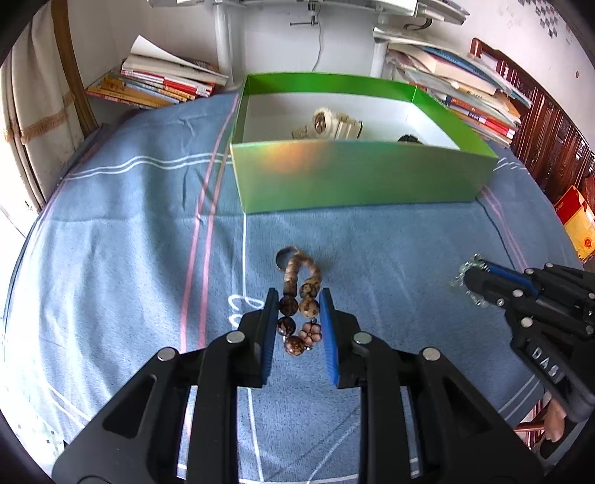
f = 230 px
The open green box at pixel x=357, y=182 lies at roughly 0.184 m from the camera.
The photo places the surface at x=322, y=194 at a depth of 0.192 m.
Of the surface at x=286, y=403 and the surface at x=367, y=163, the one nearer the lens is the surface at x=286, y=403.
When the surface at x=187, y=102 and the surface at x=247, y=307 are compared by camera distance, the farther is the surface at x=187, y=102.
